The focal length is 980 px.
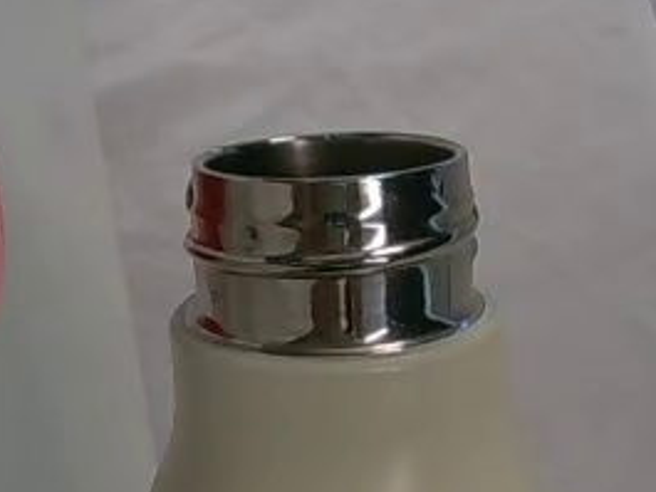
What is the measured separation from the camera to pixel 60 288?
41.0cm

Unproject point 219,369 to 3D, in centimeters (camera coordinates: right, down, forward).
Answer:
(-1.5, 1.7, 13.5)

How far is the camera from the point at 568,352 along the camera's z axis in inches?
19.82

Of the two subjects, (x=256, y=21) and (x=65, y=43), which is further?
(x=256, y=21)

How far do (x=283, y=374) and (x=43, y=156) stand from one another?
1.096ft

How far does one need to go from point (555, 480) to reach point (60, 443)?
251 millimetres

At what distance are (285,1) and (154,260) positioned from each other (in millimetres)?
176

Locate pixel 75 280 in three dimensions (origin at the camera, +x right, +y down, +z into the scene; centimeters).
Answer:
(-11.1, 1.6, 42.8)

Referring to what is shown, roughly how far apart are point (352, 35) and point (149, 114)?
0.13 meters

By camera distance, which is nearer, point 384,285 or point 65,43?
point 384,285

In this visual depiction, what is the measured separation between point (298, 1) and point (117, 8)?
4.59 inches

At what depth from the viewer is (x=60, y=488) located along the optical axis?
352 mm

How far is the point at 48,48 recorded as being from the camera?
0.48 metres

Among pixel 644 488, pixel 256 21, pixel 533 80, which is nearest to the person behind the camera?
pixel 644 488

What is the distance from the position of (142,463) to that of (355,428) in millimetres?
328

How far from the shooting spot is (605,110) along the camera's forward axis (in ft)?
1.78

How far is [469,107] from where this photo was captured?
0.56 meters

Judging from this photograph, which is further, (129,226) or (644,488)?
(129,226)

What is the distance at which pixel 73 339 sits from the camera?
40.5 centimetres

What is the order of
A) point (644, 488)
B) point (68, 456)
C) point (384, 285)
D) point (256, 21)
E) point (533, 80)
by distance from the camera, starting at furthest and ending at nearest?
point (256, 21), point (533, 80), point (644, 488), point (68, 456), point (384, 285)

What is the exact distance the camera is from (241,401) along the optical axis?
0.437 feet

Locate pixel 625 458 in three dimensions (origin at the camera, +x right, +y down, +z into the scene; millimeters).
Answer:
(148, 107, 480)

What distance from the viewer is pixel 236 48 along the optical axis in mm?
602
